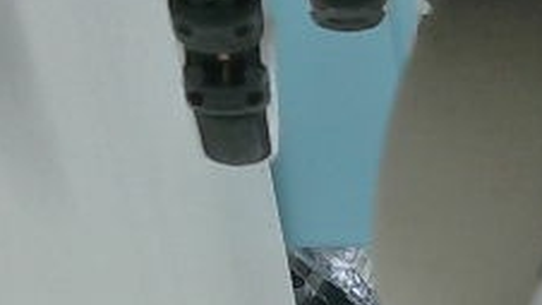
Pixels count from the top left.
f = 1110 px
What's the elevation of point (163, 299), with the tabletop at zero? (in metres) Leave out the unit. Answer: 0.000
